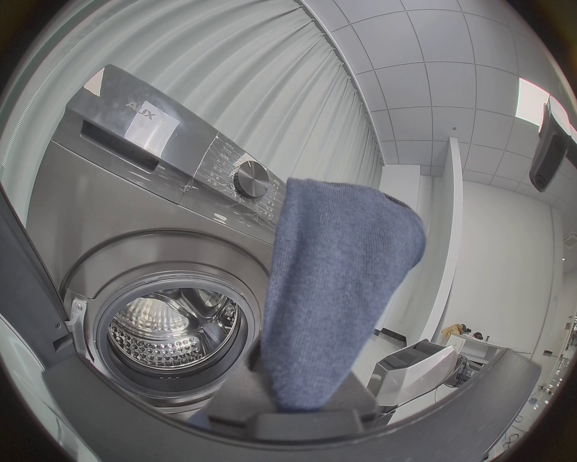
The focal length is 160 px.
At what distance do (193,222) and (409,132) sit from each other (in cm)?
294.0

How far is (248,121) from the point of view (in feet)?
2.44

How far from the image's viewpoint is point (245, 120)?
73.2 cm

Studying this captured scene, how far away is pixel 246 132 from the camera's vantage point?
2.472ft

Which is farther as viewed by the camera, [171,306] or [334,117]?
[334,117]

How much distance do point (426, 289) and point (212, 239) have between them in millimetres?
2962

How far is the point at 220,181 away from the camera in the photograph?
0.21m

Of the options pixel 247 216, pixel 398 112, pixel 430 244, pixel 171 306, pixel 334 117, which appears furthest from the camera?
pixel 430 244

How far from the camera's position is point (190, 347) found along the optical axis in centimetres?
41.6

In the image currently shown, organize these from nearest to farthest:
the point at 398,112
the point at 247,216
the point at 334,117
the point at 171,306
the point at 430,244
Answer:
the point at 247,216 → the point at 171,306 → the point at 334,117 → the point at 398,112 → the point at 430,244

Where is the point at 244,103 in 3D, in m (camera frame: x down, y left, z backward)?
(-0.704, 0.248, -0.700)

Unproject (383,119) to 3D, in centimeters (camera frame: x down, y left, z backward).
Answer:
(-165.9, -141.0, -179.5)

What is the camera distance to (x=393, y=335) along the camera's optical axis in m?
1.87

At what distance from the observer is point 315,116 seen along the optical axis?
1102mm

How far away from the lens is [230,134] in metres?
0.70

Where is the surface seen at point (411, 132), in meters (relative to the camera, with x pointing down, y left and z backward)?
(-1.493, -1.881, -1.745)

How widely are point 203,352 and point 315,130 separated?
5.024 feet

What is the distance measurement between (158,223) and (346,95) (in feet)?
7.12

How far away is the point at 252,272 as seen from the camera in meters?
0.29

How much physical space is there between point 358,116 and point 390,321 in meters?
3.04

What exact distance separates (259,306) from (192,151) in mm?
320

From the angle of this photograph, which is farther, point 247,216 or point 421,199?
point 421,199

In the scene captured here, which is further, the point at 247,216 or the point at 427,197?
the point at 427,197
